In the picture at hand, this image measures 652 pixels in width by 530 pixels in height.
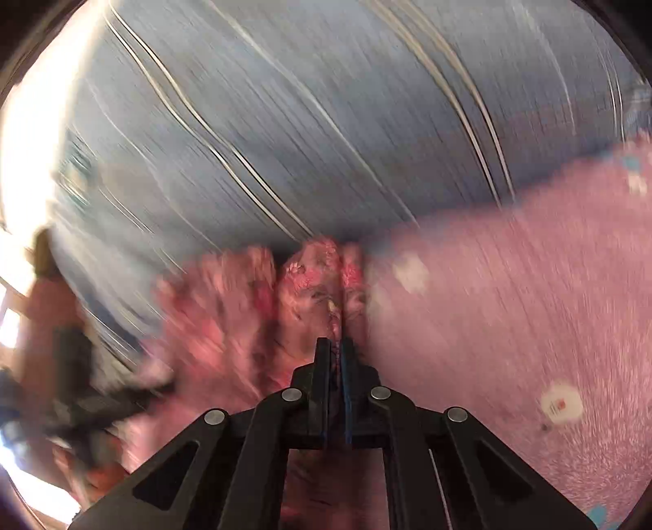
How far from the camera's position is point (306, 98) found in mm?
158

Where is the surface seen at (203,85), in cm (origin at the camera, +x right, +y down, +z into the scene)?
(-10.6, -16.1, 14.2)

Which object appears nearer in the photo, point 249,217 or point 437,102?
point 437,102

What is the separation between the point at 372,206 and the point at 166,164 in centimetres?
21.3

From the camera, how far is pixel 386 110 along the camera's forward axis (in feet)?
0.511

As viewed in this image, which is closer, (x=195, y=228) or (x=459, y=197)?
(x=459, y=197)

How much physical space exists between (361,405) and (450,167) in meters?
0.194

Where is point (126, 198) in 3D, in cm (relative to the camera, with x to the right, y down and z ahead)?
(-26.5, -10.3, 23.3)

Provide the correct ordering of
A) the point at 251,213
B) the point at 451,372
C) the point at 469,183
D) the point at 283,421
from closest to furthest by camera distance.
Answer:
the point at 283,421, the point at 451,372, the point at 469,183, the point at 251,213

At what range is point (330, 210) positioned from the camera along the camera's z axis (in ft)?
0.748

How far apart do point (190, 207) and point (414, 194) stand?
0.233 m

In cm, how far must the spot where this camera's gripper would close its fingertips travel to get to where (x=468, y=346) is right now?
9.2

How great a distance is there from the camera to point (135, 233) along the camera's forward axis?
0.272 metres

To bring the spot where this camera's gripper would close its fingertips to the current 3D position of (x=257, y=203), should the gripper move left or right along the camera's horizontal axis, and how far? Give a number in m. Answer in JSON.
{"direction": "left", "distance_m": 0.073}

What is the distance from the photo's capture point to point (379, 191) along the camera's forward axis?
206 mm

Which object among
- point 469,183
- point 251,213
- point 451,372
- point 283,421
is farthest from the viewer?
point 251,213

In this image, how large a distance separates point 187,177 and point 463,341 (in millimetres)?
284

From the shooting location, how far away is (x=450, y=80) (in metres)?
0.126

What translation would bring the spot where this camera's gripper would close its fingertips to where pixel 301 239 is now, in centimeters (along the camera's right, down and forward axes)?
(-3.1, -7.6, 12.8)

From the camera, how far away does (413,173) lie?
0.189 metres

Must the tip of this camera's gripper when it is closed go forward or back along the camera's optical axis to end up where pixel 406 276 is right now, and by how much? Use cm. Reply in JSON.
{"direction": "forward", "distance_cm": 6.7}

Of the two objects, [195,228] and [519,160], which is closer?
[519,160]

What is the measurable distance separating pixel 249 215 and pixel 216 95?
0.130m

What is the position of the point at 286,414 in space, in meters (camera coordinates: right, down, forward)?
(-0.012, 0.039, 0.063)

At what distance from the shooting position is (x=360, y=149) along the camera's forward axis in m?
0.182

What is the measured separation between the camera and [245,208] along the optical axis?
24.1 centimetres

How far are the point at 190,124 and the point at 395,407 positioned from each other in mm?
249
